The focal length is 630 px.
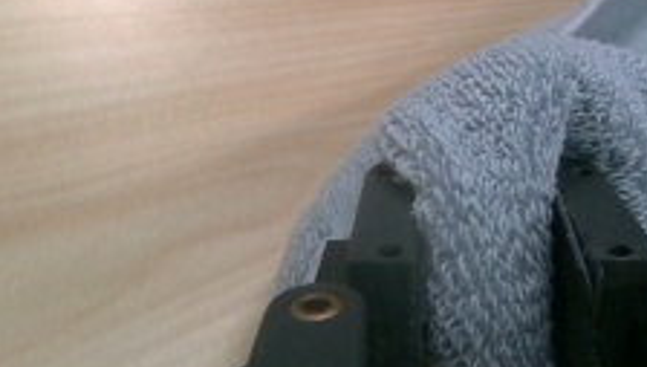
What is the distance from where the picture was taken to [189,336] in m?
0.158

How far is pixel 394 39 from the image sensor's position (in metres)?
0.257

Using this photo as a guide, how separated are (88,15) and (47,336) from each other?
0.359ft

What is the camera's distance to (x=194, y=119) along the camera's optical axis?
200 mm

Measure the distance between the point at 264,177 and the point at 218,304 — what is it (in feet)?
0.145

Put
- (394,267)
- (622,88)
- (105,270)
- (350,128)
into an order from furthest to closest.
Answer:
(350,128) > (105,270) > (622,88) > (394,267)

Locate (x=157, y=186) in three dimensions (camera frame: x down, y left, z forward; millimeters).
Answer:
(1, 45, 181)

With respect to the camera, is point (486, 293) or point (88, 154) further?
point (88, 154)

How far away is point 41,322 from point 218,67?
99 mm

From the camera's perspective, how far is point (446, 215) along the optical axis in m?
0.087

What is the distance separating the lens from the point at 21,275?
6.15 inches

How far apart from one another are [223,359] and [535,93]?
10.0cm

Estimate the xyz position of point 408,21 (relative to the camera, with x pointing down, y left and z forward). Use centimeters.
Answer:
(-7.0, -3.8, 26.9)

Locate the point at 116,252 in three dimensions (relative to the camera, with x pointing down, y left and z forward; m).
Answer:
(0.017, 0.050, 0.166)

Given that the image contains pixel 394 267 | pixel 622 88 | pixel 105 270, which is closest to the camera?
pixel 394 267

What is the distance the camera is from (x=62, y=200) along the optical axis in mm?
171

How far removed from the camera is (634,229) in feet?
0.252

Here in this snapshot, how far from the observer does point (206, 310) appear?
0.163 meters

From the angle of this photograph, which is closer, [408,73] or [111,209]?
[111,209]

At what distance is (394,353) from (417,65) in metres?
0.192

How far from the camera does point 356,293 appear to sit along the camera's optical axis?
74 mm

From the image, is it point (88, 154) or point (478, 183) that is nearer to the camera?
point (478, 183)

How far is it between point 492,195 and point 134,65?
150 millimetres
